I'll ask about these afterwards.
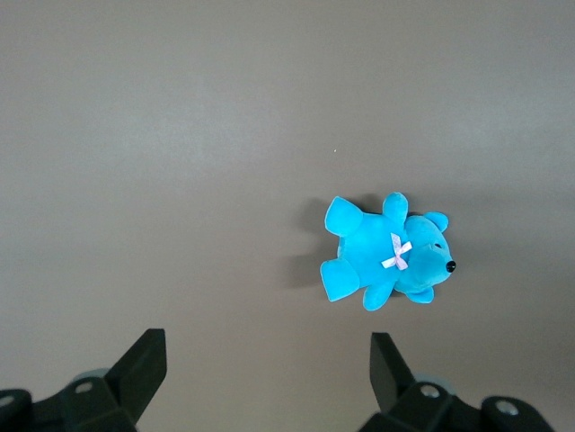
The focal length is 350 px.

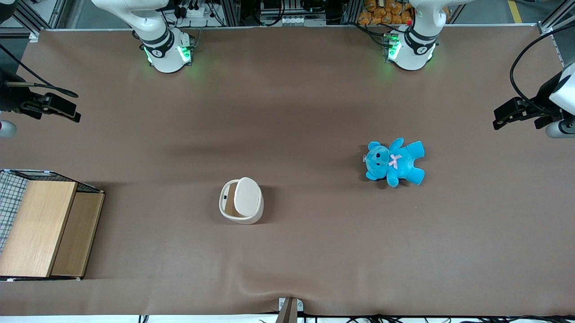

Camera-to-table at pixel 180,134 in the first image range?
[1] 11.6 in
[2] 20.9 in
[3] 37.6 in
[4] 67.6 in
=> 2
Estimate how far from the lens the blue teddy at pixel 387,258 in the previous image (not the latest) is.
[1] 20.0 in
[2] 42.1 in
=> 1
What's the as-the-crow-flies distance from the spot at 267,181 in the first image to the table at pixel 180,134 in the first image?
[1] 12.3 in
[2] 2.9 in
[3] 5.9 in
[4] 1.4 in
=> 3
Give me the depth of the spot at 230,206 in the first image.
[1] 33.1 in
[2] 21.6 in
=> 2
